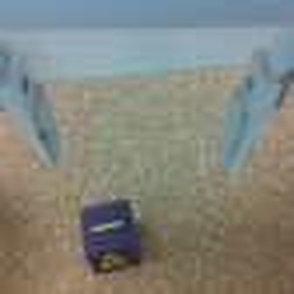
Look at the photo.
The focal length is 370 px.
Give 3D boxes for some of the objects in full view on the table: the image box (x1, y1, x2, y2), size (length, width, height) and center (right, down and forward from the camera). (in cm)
- purple cube: [80, 200, 140, 273], [3.4, 3.4, 3.5], [-2.4, 6.4, 25.6] cm

